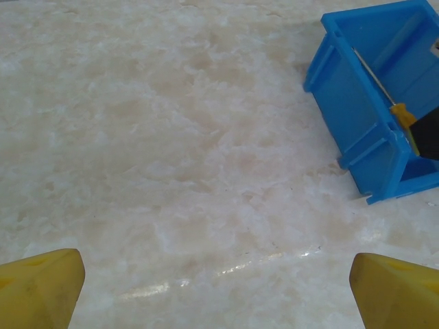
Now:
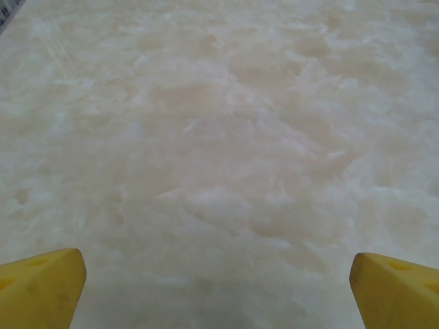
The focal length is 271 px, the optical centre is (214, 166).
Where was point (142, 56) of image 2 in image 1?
[91, 83]
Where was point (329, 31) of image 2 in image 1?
[211, 46]
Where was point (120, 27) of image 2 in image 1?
[68, 59]
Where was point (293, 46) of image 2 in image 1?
[189, 62]
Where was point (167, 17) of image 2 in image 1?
[100, 46]
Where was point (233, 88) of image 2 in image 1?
[155, 99]
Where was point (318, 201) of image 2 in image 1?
[206, 159]
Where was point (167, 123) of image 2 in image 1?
[120, 129]
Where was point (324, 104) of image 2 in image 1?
[208, 102]
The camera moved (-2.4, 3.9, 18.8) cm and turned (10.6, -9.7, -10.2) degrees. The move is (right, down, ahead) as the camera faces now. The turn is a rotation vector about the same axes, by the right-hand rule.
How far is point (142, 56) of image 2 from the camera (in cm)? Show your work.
In image 1: (91, 83)
Lens distortion: small
Corrected for the turn = (91, 83) rotated by (-10.6, 9.7, 10.2) degrees = (157, 124)
Shift in y = 124 - 56 = 68 px
Pixels from centre = 124 - 166 = -42 px
Depth = (focal length * move down - pixels from centre * move ahead) / shift = (271 * 3.9 - (-42) * 18.8) / 68 = (1056.9 - (-789.6)) / 68 = 1846.5 / 68 = 27.2 cm
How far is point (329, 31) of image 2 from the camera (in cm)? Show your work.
In image 1: (211, 46)
Lens distortion: small
Corrected for the turn = (211, 46) rotated by (-10.6, 9.7, 10.2) degrees = (272, 106)
Shift in y = 106 - 31 = 75 px
Pixels from centre = 106 - 166 = -60 px
Depth = (focal length * move down - pixels from centre * move ahead) / shift = (271 * 3.9 - (-60) * 18.8) / 75 = (1056.9 - (-1128)) / 75 = 2184.9 / 75 = 29.1 cm
